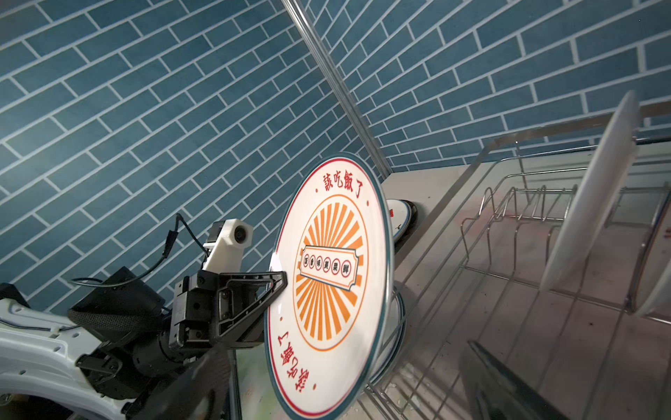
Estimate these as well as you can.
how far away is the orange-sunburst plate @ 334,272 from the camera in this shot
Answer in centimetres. 18.0 cm
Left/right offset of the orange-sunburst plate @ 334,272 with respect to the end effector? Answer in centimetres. left by 0.3 cm
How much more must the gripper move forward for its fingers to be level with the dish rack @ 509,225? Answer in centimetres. 28.5 cm
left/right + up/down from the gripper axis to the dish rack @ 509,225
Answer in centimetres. right by 28.4 cm, down by 9.7 cm
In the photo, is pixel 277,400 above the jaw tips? no
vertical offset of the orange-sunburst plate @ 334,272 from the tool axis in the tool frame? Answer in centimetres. down by 2.7 cm
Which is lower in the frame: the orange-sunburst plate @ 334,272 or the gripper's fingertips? the gripper's fingertips
